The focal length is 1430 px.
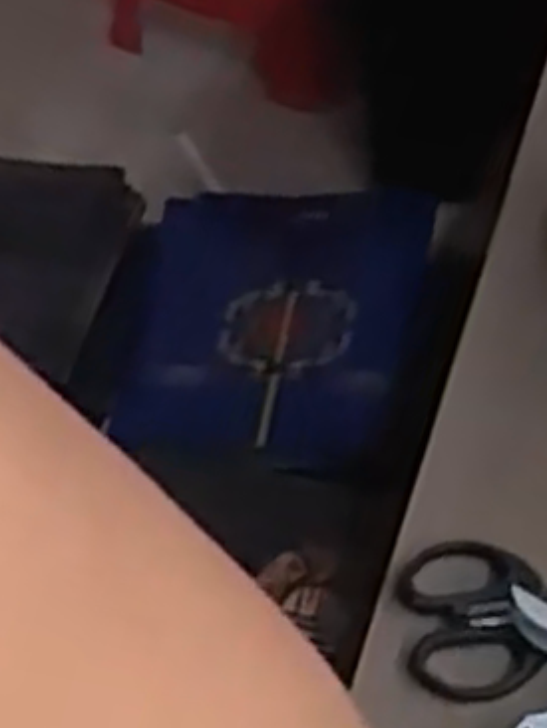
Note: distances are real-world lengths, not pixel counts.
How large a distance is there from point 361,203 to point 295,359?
284mm

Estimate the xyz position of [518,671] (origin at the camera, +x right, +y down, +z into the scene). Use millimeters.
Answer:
(91, 114, 518)

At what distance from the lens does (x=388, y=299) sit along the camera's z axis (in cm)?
165.6

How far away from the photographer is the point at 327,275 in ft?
5.57

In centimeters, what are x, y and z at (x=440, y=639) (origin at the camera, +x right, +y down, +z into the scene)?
(6.3, 10.5, 53.4)

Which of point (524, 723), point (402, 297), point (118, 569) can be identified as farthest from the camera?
point (402, 297)

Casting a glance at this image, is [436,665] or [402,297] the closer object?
[436,665]

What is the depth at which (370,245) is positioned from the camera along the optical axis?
5.479 feet

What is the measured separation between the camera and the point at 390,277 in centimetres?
165.7

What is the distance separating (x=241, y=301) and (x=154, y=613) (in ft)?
4.74

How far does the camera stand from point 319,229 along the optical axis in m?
1.73

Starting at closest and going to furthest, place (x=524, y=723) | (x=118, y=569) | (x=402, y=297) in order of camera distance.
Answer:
1. (x=118, y=569)
2. (x=524, y=723)
3. (x=402, y=297)

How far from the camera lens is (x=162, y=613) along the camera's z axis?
0.23 meters

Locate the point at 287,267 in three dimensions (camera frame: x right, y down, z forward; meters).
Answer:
(0.018, -0.113, 1.726)

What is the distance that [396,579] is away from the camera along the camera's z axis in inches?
21.89

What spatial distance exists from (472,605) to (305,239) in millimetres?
1201

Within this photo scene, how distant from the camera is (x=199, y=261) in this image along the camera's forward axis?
1766 mm

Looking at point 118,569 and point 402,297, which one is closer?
point 118,569

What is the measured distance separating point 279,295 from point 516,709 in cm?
114.7

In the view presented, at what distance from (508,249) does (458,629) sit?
225 millimetres

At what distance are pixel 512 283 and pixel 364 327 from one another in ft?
3.21

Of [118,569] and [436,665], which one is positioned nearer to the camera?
[118,569]

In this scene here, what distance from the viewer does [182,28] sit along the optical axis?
2.33m
